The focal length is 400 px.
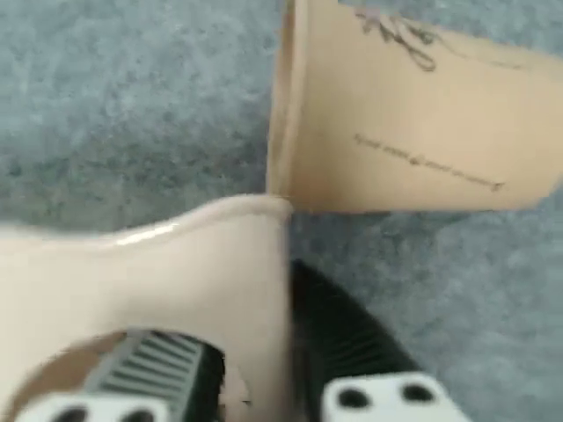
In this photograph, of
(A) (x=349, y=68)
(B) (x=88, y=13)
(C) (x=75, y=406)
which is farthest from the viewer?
(B) (x=88, y=13)

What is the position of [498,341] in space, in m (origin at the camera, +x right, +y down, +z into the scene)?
(0.079, 0.048, 0.144)

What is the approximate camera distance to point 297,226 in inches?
6.12

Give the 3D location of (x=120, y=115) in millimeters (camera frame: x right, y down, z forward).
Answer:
(-67, -40, 167)

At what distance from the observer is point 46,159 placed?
16.7cm

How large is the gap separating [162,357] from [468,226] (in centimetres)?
11.8

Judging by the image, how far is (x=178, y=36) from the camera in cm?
17.0

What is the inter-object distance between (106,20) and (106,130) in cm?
5.0

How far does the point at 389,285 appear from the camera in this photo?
0.149 metres

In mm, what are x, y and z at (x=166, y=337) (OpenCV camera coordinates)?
(-26, 30, 93)

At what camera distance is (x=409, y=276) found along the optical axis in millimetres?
149

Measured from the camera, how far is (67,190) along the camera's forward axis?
0.540ft

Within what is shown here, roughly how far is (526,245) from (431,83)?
8.6 cm

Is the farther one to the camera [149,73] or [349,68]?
[149,73]

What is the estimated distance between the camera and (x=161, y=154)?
0.164 metres

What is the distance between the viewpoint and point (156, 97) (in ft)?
0.549

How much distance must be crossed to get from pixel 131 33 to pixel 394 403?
0.172 meters

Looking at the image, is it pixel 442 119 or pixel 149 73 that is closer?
pixel 442 119

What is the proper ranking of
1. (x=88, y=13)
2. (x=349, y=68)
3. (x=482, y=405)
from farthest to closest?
1. (x=88, y=13)
2. (x=482, y=405)
3. (x=349, y=68)

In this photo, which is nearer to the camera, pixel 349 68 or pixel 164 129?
pixel 349 68

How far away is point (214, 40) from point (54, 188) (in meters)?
0.091

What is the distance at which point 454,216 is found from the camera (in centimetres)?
15.2

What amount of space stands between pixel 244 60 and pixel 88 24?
2.83 inches
